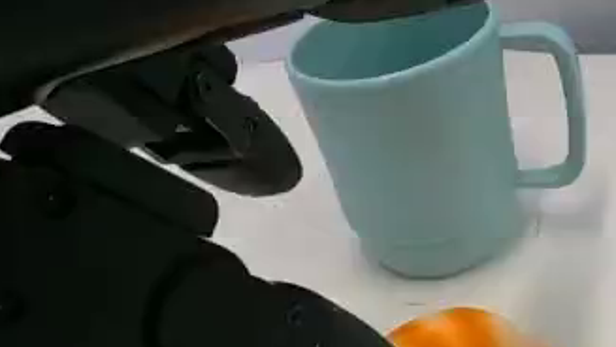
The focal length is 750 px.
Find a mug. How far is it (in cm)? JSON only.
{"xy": [405, 97], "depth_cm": 24.7}
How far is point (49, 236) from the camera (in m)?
0.089
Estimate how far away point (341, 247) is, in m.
0.343
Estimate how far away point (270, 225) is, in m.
0.371
